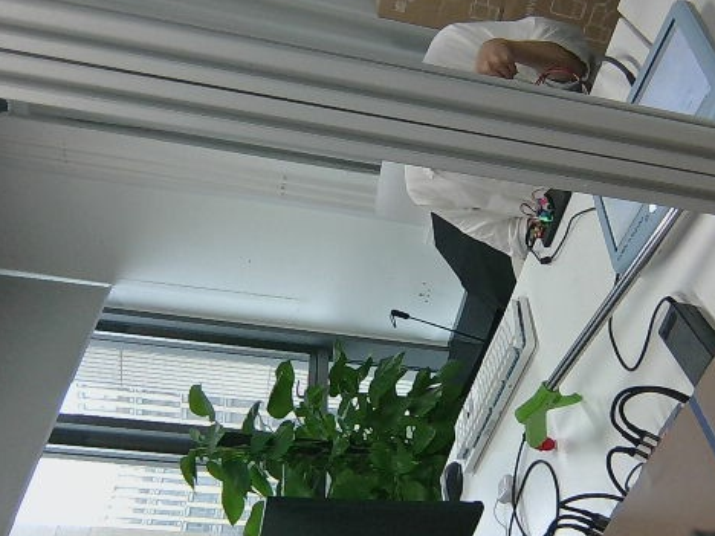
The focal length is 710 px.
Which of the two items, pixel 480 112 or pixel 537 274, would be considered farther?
pixel 537 274

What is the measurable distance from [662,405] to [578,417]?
0.800 ft

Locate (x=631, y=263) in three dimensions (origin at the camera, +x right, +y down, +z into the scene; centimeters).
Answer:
(32.8, -0.6, 83.0)

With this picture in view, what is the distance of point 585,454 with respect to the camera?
1.00m

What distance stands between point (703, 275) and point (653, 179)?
14.26 inches

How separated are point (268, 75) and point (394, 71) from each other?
3.07 inches

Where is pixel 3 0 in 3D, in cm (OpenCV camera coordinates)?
(-19.7, -14.9, 41.7)

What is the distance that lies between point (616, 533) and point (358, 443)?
2.38m

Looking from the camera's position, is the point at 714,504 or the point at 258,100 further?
the point at 714,504

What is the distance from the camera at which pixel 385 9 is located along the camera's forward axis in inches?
109.68

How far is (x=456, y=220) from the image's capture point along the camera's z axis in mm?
1701

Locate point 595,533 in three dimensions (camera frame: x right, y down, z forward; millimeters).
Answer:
(298, 334, 863)

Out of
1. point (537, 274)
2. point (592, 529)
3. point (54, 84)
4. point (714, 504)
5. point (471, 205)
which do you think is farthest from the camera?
point (471, 205)

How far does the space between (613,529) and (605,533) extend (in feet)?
0.06

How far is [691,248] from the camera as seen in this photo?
81.6cm

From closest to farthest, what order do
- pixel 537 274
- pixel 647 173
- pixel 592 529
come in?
pixel 647 173
pixel 592 529
pixel 537 274

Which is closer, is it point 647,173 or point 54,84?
point 54,84

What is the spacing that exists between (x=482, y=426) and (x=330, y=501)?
538 millimetres

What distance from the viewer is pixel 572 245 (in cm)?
115.8

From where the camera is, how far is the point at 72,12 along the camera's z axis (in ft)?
1.39

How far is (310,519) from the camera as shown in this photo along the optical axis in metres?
1.01

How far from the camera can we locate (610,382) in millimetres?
962

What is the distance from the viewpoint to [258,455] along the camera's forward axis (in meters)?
3.02
